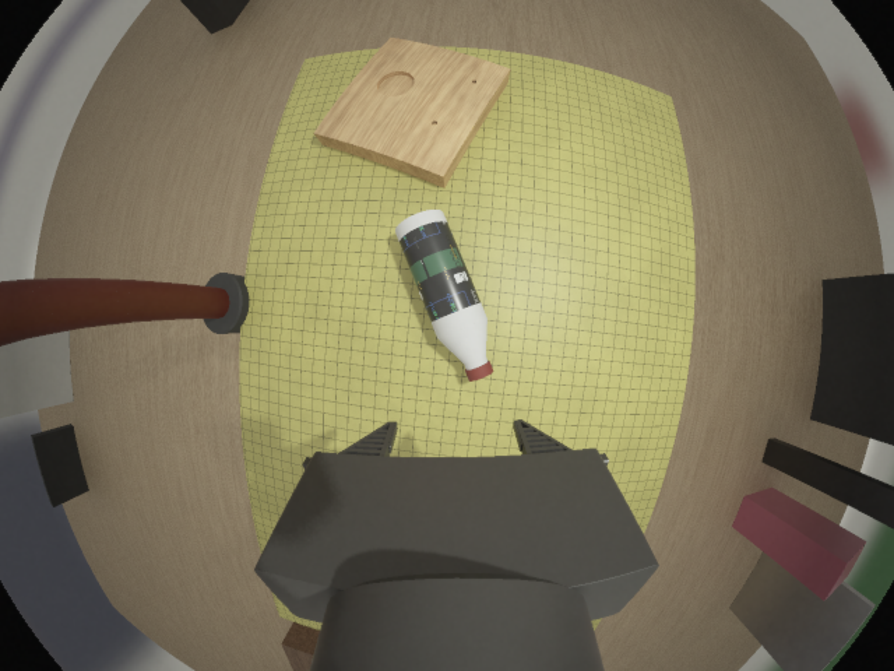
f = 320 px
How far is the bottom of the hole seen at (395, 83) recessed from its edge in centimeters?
1
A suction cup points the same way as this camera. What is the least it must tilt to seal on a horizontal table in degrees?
3
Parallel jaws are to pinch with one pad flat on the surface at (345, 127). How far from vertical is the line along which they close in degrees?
0
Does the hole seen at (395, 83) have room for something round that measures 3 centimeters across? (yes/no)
Yes
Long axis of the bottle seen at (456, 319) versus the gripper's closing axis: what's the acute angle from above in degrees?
69
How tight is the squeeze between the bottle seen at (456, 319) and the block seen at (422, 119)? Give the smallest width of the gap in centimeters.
4
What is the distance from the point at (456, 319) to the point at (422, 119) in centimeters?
26
